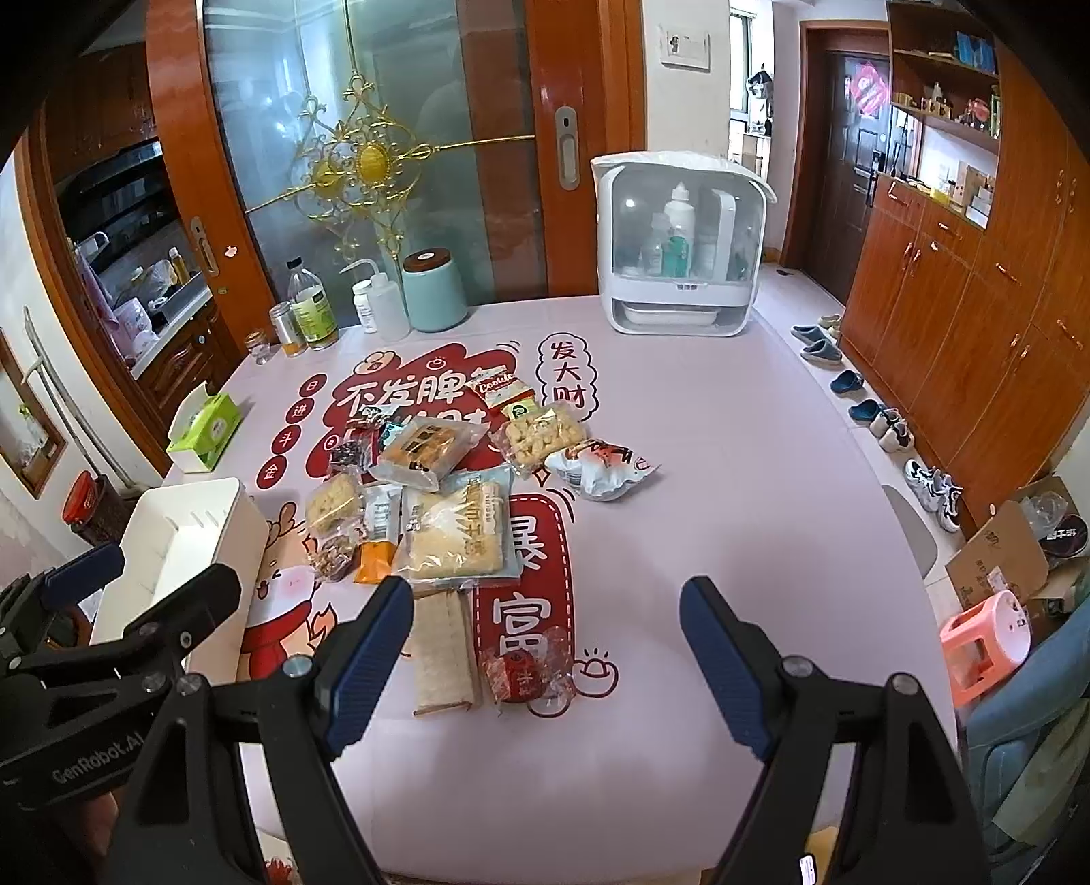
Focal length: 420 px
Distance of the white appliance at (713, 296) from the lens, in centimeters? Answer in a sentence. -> From the lens, the white appliance at (713, 296) is about 56.8 centimeters away.
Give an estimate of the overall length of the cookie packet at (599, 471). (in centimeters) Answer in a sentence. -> The object referred to as the cookie packet at (599, 471) is roughly 10.1 centimeters long.
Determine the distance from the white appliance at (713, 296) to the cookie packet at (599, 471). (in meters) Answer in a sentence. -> The distance from the white appliance at (713, 296) to the cookie packet at (599, 471) is 0.378 meters.
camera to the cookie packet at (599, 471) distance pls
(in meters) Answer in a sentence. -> Relative to the camera, the cookie packet at (599, 471) sits at a depth of 0.399 meters.
